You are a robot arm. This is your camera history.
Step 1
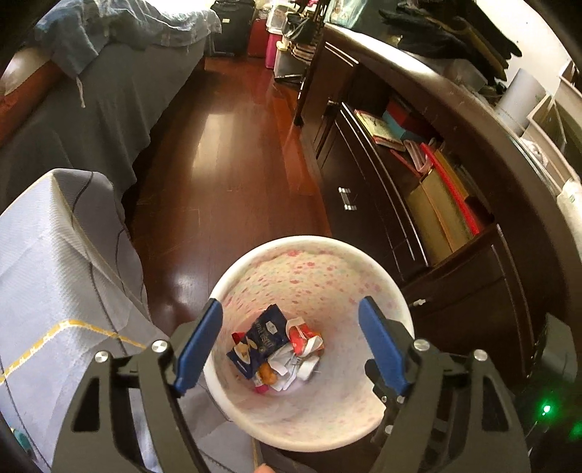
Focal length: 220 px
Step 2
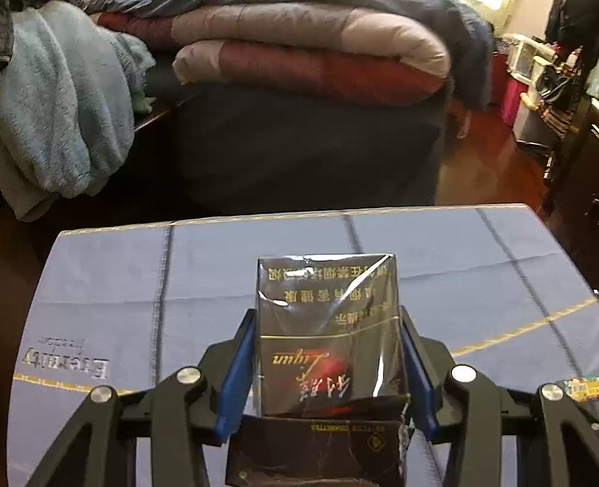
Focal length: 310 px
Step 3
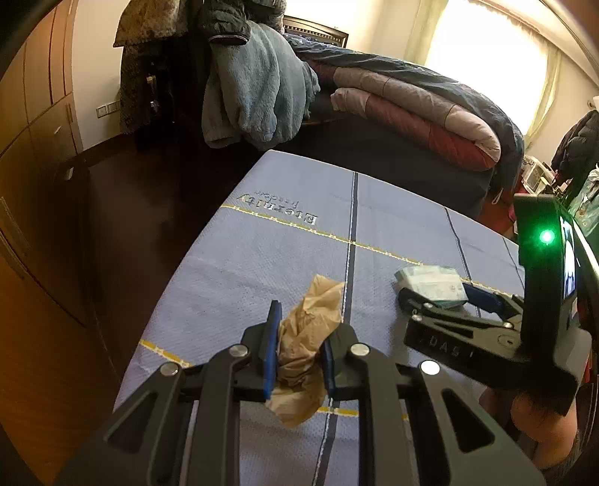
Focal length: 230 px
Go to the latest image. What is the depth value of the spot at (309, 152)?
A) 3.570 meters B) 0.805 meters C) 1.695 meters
B
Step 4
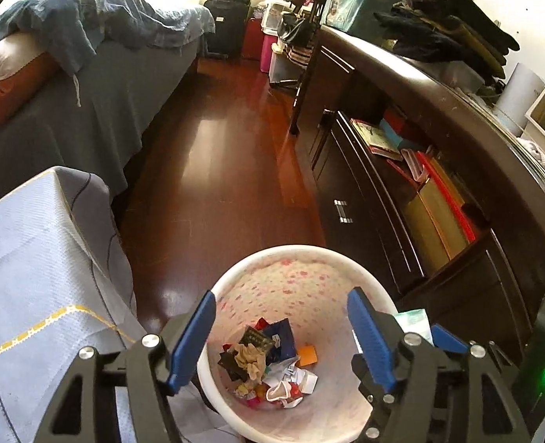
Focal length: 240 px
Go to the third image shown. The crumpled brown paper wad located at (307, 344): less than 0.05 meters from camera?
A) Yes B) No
B
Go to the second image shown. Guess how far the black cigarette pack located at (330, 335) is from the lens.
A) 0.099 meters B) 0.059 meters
A
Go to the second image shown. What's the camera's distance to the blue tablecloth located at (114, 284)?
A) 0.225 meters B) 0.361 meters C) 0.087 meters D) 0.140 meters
A
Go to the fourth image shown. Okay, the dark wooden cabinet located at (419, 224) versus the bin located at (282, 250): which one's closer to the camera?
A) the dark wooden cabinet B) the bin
B
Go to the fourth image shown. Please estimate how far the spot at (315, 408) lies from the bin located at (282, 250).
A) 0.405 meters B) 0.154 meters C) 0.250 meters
C
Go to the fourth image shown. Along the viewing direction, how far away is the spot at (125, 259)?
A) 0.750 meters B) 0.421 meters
B
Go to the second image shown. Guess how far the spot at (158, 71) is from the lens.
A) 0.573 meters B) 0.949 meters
A
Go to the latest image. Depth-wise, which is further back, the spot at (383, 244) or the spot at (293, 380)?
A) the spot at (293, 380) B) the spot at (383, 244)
B
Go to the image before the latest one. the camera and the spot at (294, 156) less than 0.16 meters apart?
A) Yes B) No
B
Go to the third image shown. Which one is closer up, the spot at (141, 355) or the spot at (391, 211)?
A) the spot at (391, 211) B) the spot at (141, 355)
B
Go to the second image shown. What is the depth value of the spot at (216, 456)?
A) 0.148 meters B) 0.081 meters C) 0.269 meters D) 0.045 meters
A
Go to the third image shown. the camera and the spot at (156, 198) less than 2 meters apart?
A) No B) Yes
B
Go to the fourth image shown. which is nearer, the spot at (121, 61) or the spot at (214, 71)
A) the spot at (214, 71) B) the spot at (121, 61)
B
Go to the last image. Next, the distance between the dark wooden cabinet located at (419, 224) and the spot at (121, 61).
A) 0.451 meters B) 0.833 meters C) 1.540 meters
B
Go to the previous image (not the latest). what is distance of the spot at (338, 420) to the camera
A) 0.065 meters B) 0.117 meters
B
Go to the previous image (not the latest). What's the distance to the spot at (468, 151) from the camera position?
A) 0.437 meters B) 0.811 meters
A
